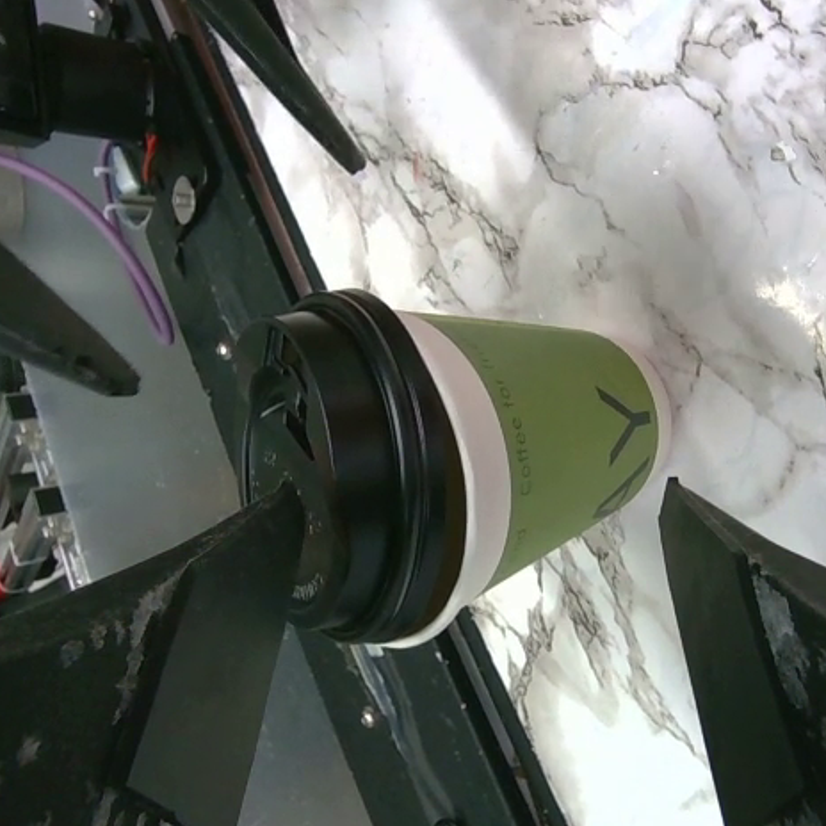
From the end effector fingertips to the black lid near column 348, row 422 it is 0.033 metres.
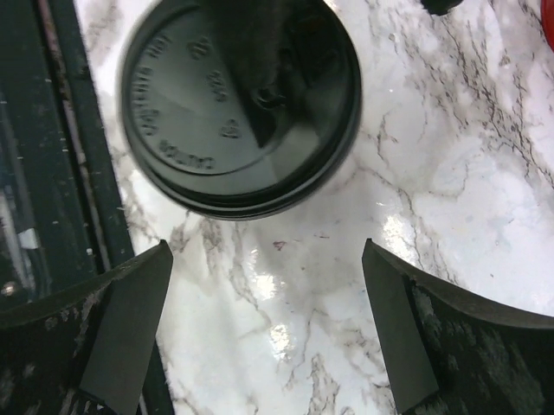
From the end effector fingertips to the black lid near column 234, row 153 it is 0.055 metres.
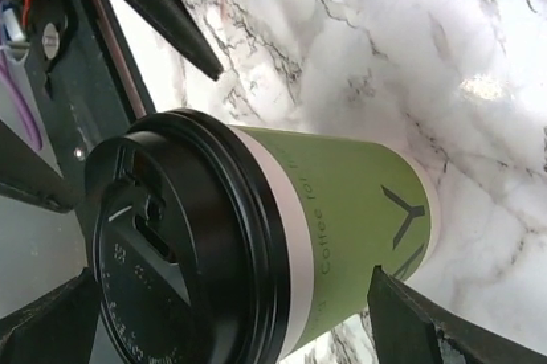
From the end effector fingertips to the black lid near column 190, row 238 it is 0.029 metres.
